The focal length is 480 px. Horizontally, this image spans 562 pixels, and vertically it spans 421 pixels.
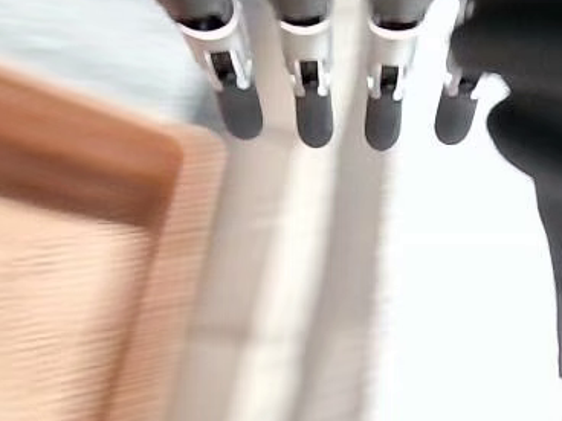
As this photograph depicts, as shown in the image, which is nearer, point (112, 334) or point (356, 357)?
point (356, 357)

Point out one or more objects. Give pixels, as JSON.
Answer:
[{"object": "basket", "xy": [20, 289]}]

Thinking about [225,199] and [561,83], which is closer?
[561,83]

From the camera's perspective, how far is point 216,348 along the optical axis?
0.450m

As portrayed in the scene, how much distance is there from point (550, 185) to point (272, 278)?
1.435ft

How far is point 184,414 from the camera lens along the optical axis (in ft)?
1.355

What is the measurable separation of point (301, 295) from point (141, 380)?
160 mm

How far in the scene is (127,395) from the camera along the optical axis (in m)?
0.423

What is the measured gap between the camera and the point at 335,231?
0.464 m

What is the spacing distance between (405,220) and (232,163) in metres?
0.248

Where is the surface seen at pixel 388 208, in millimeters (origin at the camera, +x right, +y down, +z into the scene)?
(97, -3, 424)

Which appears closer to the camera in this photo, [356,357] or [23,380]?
[356,357]

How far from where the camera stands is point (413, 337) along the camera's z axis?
0.343 meters

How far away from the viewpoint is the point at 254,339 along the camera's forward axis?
458mm

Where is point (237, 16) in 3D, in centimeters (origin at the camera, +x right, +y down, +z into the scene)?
(-0.9, -4.3, 11.8)

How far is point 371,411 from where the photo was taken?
1.026 ft

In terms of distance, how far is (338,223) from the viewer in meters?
0.468

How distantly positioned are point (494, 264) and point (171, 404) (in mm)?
308
